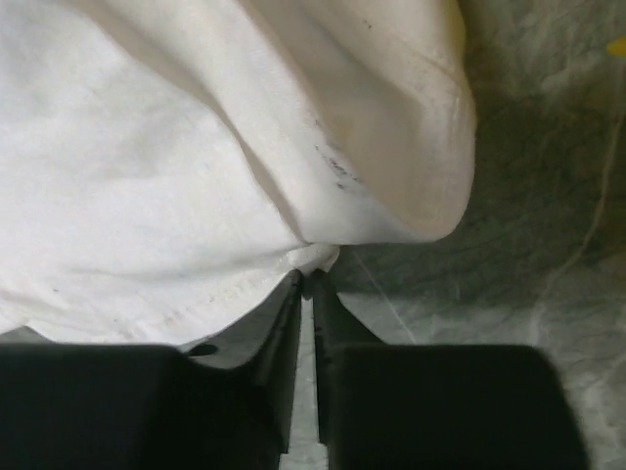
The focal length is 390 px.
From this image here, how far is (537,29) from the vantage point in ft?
0.300

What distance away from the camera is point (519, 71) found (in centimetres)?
9.7

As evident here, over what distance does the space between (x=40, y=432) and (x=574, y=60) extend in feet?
0.392

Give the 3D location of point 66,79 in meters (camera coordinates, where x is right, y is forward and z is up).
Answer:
(-0.083, 0.123, 0.050)

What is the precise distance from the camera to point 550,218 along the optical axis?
113 millimetres

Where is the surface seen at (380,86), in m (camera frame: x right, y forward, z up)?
(0.015, 0.095, 0.036)

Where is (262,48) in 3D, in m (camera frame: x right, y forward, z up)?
(-0.014, 0.093, 0.045)

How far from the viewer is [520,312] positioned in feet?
0.429

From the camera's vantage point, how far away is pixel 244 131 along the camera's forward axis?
11.4cm

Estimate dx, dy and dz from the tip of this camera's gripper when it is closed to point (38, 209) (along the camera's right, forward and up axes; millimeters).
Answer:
(-112, 9, 29)

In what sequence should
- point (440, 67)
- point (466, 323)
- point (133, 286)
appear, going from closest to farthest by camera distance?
1. point (440, 67)
2. point (466, 323)
3. point (133, 286)

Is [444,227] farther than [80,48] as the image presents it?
No

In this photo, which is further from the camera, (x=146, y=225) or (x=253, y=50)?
(x=146, y=225)

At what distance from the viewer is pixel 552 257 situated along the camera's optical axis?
0.387 ft

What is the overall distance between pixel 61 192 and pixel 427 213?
0.142m

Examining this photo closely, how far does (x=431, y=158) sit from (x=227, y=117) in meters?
0.061

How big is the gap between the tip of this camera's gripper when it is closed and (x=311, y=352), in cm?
4.3

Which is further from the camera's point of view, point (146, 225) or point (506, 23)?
point (146, 225)

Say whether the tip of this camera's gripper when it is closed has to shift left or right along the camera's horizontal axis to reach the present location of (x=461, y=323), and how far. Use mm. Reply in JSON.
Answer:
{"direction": "right", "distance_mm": 57}

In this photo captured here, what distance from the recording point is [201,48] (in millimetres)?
104

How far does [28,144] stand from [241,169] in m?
0.086

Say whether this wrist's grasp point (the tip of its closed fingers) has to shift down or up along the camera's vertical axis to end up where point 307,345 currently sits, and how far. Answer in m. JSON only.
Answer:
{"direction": "down", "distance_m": 0.032}

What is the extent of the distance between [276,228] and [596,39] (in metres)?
0.099

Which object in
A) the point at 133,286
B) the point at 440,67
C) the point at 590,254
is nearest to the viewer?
the point at 440,67

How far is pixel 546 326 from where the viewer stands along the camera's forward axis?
5.13 inches

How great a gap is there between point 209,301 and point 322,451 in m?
0.113

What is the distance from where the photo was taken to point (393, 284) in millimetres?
141
